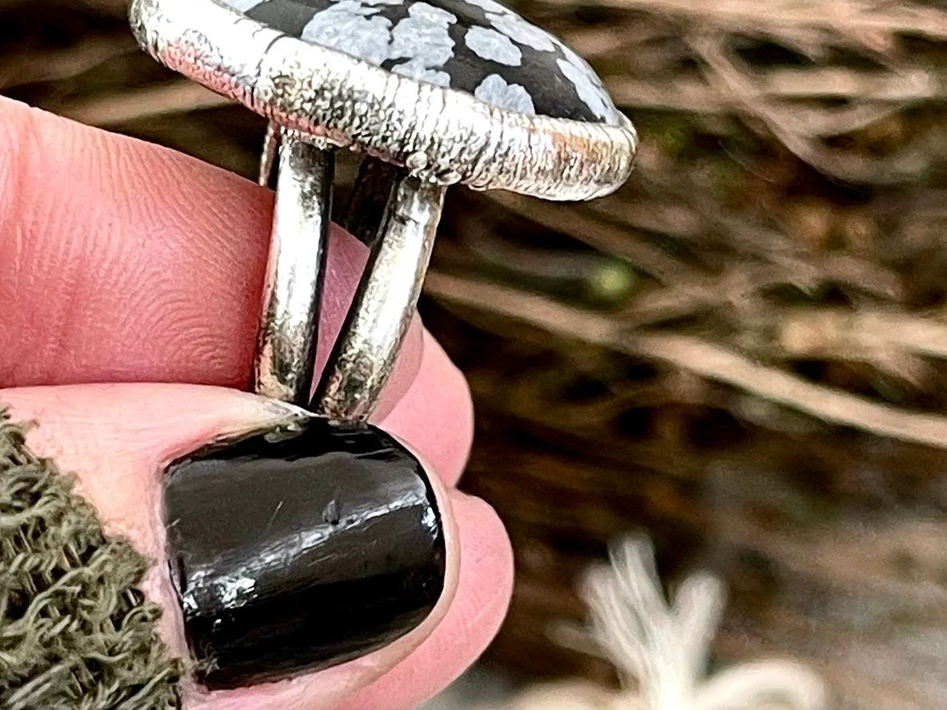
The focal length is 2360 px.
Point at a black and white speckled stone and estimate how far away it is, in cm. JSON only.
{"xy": [404, 25], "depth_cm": 12.3}
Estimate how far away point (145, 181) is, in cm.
14.7
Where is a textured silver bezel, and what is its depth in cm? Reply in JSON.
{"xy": [371, 102], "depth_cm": 11.9}
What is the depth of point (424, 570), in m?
0.12
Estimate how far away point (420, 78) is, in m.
0.12
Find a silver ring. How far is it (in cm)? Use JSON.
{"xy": [376, 108], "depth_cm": 11.9}
